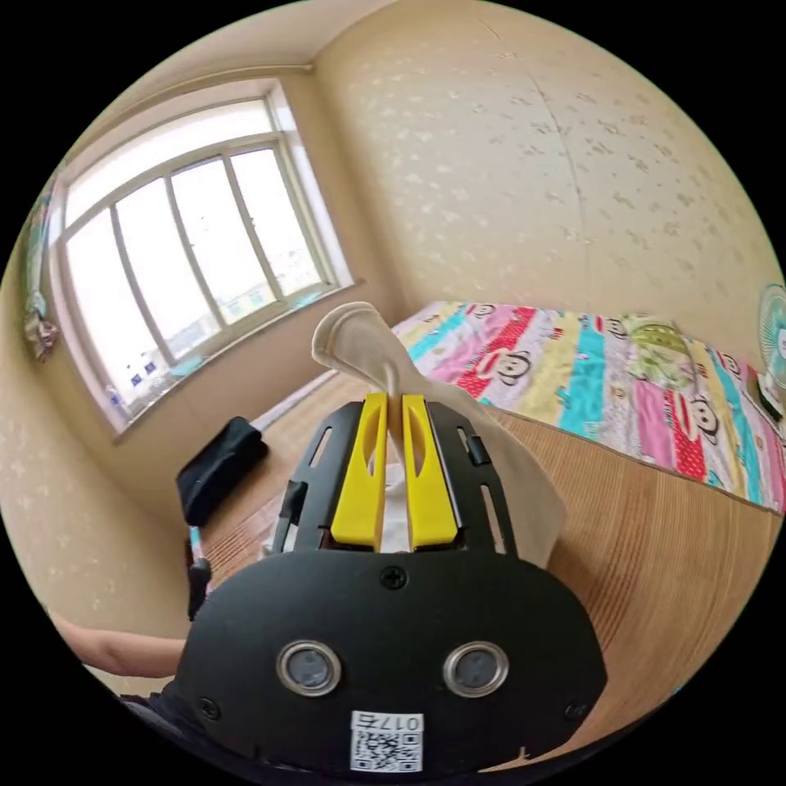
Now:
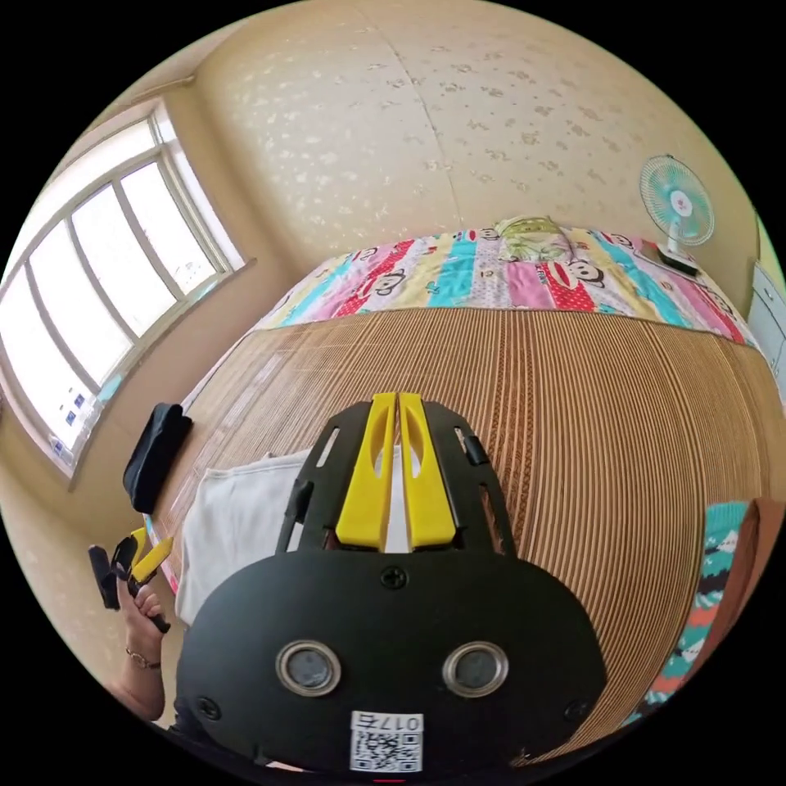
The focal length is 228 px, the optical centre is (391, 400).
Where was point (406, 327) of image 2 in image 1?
[537, 451]
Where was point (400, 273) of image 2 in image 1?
[525, 357]
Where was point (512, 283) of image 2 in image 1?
[640, 415]
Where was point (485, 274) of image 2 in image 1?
[617, 393]
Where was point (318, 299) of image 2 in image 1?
[428, 355]
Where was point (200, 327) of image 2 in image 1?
[294, 336]
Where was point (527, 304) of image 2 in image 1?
[653, 456]
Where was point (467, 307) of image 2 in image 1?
[599, 443]
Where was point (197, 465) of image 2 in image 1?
[267, 512]
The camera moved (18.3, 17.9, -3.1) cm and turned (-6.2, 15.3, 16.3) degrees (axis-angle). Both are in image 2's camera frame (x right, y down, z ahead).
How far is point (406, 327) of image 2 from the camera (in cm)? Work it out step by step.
In image 1: (537, 451)
Lens distortion: too large to triangulate
Depth ≈ 59.1 cm
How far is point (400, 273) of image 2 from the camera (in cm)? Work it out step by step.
In image 1: (525, 357)
Lens distortion: too large to triangulate
Depth ≈ 88.7 cm
